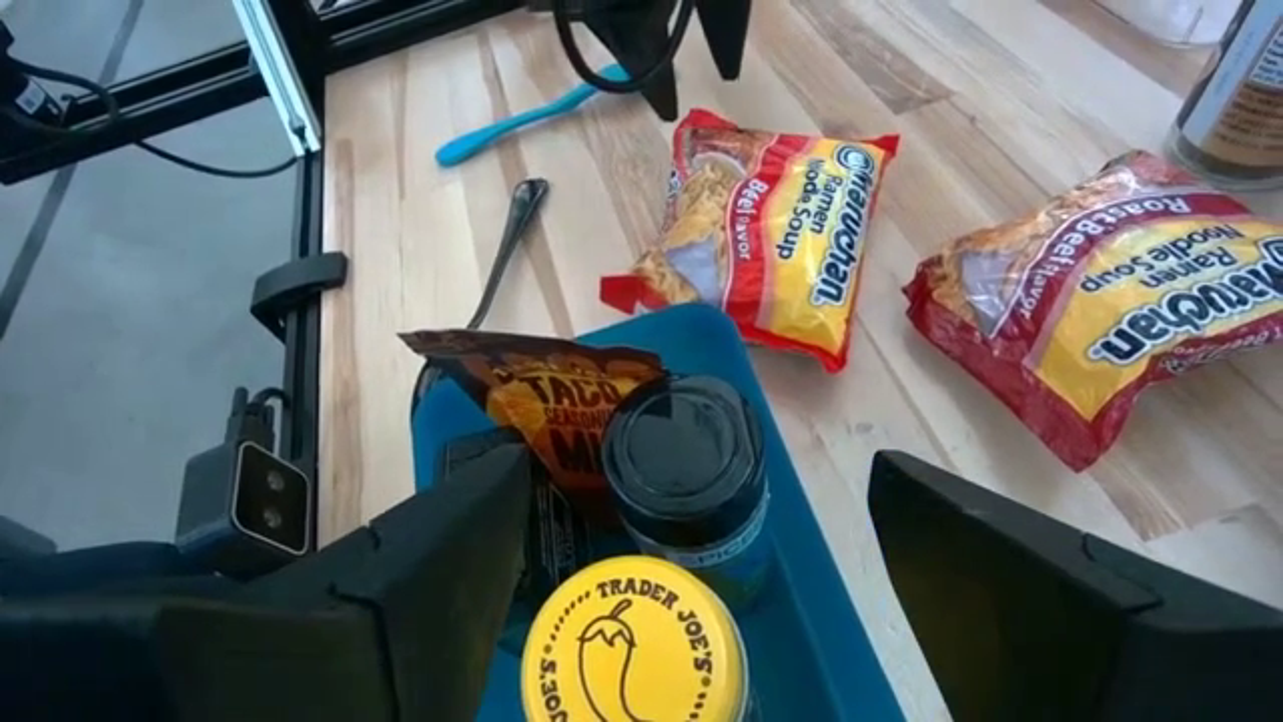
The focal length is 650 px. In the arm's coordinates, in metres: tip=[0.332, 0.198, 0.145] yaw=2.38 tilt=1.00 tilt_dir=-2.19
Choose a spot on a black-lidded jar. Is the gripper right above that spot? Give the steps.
Black-lidded jar: at (688, 472)
Going straight down, the gripper lands at: (764, 663)
Gap right in the picture ≈ -0.010 m
Gap up in the picture ≈ 0.026 m
Picture right, in the arm's axes = (cos(yaw), sin(yaw)) = (cos(2.38), sin(2.38)) = (-0.724, 0.690)
Picture up, in the arm's axes = (-sin(yaw), cos(yaw)) = (-0.690, -0.724)
Move = gap right × picture right + gap up × picture up = -0.010 × (-0.724, 0.690) + 0.026 × (-0.690, -0.724) = (-0.011, -0.026) m
New position = tip + move = (0.332, 0.198) + (-0.011, -0.026) = (0.321, 0.172) m
Length of the move = √((-0.011)² + (-0.026)²) = 0.028 m
Lined up (within 0.02 m)? 0.028 ≥ 0.02, so no
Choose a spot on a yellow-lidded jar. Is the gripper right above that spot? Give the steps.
Yellow-lidded jar: at (632, 642)
Going straight down, the gripper lands at: (764, 663)
Gap right in the picture ≈ -0.023 m
Gap up in the picture ≈ -0.016 m, ignoring height (the point only appears above the landing spot because of the viewpoint)
Picture right, in the arm's axes = (cos(yaw), sin(yaw)) = (cos(2.38), sin(2.38)) = (-0.724, 0.690)
Picture up, in the arm's axes = (-sin(yaw), cos(yaw)) = (-0.690, -0.724)
Move = gap right × picture right + gap up × picture up = -0.023 × (-0.724, 0.690) + (-0.016) × (-0.690, -0.724) = (0.028, -0.004) m
New position = tip + move = (0.332, 0.198) + (0.028, -0.004) = (0.360, 0.194) m
Length of the move = √(0.028² + (-0.004)²) = 0.028 m
Lined up (within 0.02 m)? 0.028 ≥ 0.02, so no
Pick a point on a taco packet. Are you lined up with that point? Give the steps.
Taco packet: at (532, 392)
Going straight down, the gripper lands at: (764, 663)
Gap right in the picture ≈ -0.061 m
Gap up in the picture ≈ 0.066 m
Picture right, in the arm's axes = (cos(yaw), sin(yaw)) = (cos(2.38), sin(2.38)) = (-0.724, 0.690)
Picture up, in the arm's axes = (-sin(yaw), cos(yaw)) = (-0.690, -0.724)
Move = gap right × picture right + gap up × picture up = -0.061 × (-0.724, 0.690) + 0.066 × (-0.690, -0.724) = (-0.001, -0.090) m
New position = tip + move = (0.332, 0.198) + (-0.001, -0.090) = (0.331, 0.108) m
Length of the move = √((-0.001)² + (-0.090)²) = 0.090 m
Lined up (within 0.02 m)? 0.090 ≥ 0.02, so no
